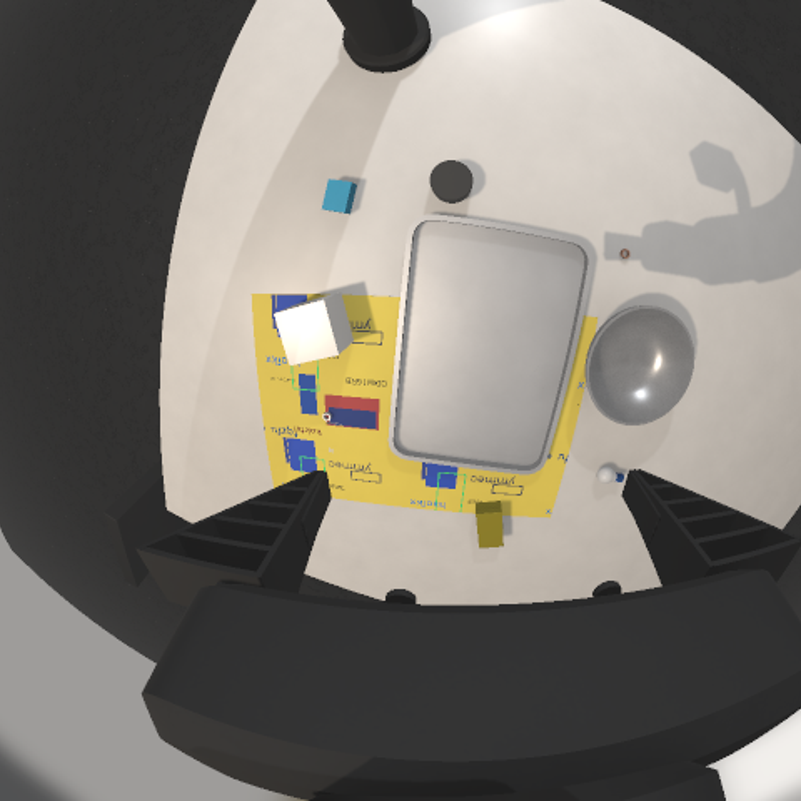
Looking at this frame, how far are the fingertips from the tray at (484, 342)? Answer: Roughly 302 mm.
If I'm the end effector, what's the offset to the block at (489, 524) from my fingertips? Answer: Right 51 mm, then down 267 mm, then forward 273 mm.
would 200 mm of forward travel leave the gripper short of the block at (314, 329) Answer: Yes.
